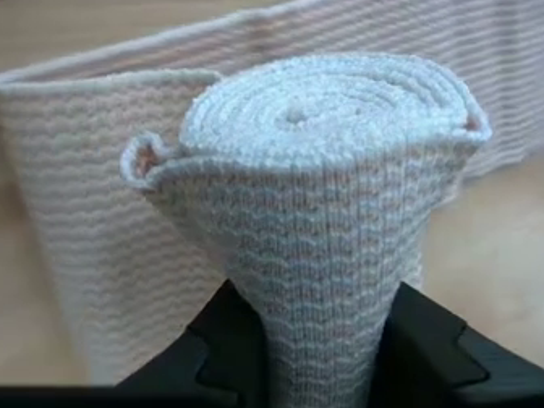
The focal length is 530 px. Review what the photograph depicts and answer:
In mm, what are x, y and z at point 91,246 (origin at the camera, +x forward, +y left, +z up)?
(122, 42, -10)

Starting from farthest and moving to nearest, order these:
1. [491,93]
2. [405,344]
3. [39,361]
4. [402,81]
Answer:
[491,93] → [39,361] → [402,81] → [405,344]

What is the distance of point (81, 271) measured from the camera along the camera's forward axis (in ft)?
0.404

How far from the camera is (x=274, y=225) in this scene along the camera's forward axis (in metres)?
0.072

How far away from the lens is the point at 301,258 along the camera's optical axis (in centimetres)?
7.3

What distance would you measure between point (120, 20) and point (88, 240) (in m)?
0.050

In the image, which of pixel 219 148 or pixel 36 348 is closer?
pixel 219 148

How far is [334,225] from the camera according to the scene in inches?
2.83

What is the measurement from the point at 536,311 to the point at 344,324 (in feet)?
0.691

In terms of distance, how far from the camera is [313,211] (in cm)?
7.1

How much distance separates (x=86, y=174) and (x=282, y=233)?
0.060m

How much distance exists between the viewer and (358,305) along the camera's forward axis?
7.7 centimetres

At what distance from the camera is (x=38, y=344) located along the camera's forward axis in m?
0.130

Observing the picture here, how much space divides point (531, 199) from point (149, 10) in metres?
0.172

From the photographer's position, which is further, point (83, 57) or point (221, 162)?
point (83, 57)

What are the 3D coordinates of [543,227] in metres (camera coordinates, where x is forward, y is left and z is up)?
(0.226, -0.117, -0.010)

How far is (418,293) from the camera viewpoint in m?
0.087

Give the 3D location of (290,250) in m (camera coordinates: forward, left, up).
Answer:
(0.073, -0.003, -0.006)

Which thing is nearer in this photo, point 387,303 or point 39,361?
point 387,303

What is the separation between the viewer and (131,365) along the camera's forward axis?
0.140 meters

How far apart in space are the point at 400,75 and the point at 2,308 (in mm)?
103

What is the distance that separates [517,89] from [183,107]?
0.125 m

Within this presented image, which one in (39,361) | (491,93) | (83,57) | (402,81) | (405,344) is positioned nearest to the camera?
(405,344)
